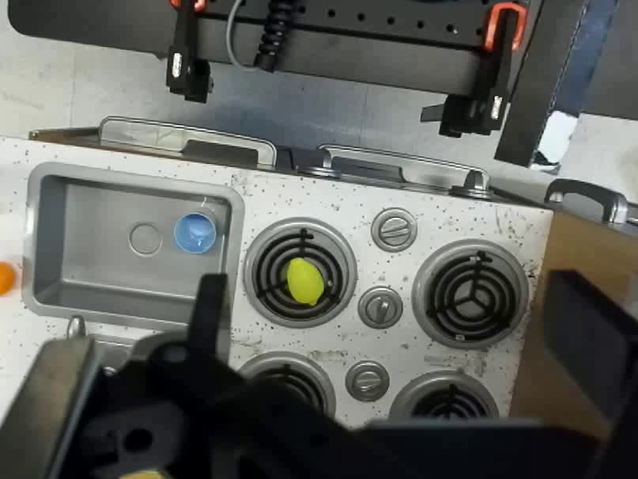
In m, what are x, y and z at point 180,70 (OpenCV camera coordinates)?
(-0.114, -0.139, 0.471)

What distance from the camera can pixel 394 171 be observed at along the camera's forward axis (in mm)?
806

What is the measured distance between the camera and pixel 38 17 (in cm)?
49.7

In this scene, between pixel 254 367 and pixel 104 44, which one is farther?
pixel 254 367

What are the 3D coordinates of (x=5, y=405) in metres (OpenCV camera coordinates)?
(-0.383, 0.203, 0.696)

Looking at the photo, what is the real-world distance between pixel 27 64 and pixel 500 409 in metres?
1.066

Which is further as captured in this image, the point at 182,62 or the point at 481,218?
the point at 481,218

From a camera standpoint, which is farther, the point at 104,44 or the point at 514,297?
the point at 514,297

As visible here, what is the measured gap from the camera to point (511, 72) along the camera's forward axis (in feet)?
1.682

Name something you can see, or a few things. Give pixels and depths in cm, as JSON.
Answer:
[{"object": "sink", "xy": [102, 260], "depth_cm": 73.0}, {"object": "blue cup", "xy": [194, 233], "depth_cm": 65.9}, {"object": "drain", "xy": [145, 239], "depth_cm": 72.9}, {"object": "lemon", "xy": [305, 280], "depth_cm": 64.5}, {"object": "burner", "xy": [266, 274], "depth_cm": 66.9}]

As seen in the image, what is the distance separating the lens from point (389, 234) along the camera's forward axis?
0.674 m

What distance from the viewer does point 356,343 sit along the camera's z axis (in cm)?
70.0

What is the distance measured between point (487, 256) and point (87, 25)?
19.19 inches

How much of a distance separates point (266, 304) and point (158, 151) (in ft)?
0.739

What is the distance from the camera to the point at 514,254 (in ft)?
2.261

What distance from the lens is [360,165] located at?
0.789m

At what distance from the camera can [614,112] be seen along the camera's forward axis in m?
0.525

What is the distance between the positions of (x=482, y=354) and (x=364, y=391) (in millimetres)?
149
